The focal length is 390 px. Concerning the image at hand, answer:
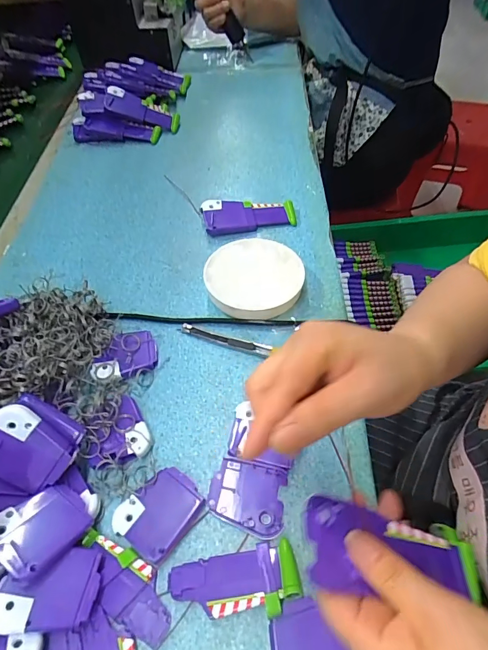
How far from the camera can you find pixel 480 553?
0.278 meters

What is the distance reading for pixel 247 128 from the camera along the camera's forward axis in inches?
25.65

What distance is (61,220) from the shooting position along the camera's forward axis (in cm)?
52.3

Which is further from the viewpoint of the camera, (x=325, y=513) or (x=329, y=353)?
(x=325, y=513)

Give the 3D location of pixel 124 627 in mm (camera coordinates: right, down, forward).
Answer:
(-81, 207, 266)

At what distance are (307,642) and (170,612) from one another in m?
0.095

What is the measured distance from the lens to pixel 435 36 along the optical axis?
0.713 meters

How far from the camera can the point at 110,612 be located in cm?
27.1

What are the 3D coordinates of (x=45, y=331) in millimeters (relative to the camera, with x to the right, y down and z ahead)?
(-184, 6, 362)

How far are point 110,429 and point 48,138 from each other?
54.4 centimetres

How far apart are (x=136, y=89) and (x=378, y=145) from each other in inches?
18.69

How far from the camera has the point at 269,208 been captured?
512 mm

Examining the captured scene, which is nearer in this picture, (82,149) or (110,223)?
(110,223)

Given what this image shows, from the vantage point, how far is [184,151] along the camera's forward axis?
2.036 ft

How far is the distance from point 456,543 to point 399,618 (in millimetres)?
75

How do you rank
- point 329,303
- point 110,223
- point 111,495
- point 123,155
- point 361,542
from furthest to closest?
point 123,155, point 110,223, point 329,303, point 111,495, point 361,542

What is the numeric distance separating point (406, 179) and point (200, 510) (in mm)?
887

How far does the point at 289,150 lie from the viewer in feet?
1.972

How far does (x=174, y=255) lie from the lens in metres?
0.480

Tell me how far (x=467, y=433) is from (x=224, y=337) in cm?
22.9

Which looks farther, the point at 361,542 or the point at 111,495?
the point at 111,495

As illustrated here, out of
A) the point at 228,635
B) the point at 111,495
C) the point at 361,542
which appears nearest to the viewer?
the point at 361,542

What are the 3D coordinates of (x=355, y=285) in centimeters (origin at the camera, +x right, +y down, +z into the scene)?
(22.3, -7.8, 77.8)
